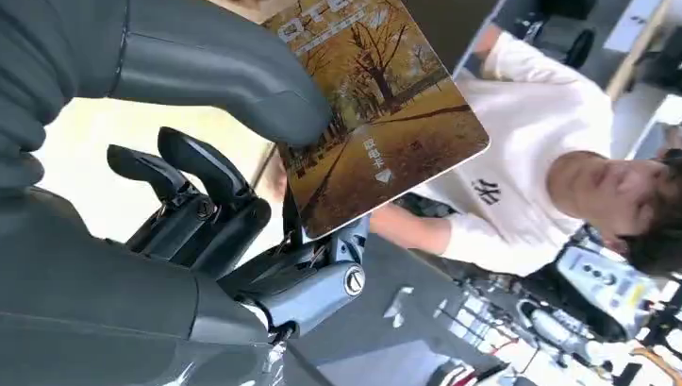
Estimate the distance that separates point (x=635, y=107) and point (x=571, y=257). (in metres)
1.464 metres
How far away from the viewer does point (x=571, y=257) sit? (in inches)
74.3 inches
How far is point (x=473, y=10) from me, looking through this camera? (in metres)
0.346 metres
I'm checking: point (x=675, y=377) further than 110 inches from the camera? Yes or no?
no
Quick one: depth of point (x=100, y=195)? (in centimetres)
41.7 centimetres
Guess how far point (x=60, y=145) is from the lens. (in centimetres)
36.4 centimetres
